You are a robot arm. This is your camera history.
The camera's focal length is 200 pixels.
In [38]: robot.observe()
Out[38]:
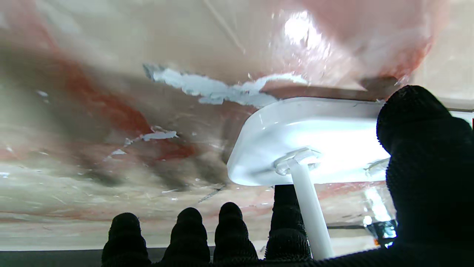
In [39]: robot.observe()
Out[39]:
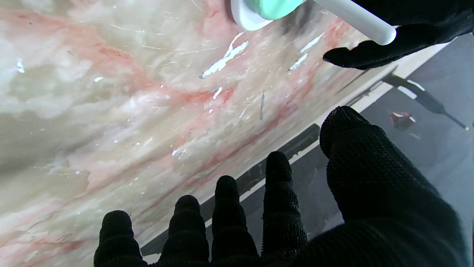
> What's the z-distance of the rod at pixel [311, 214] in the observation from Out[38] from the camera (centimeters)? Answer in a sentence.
Along the camera's viewing axis, the rod at pixel [311, 214] in the observation from Out[38] is 9.8 centimetres out.
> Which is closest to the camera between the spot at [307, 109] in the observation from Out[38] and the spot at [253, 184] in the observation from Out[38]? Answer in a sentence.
Between the spot at [307, 109] in the observation from Out[38] and the spot at [253, 184] in the observation from Out[38], the one closer to the camera is the spot at [307, 109] in the observation from Out[38].
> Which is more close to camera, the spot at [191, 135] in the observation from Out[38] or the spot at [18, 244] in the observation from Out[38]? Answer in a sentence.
Checking the spot at [191, 135] in the observation from Out[38] against the spot at [18, 244] in the observation from Out[38], the one with less depth is the spot at [191, 135] in the observation from Out[38].
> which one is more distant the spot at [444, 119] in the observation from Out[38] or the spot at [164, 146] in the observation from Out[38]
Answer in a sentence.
Between the spot at [444, 119] in the observation from Out[38] and the spot at [164, 146] in the observation from Out[38], the more distant from the lens is the spot at [164, 146] in the observation from Out[38].
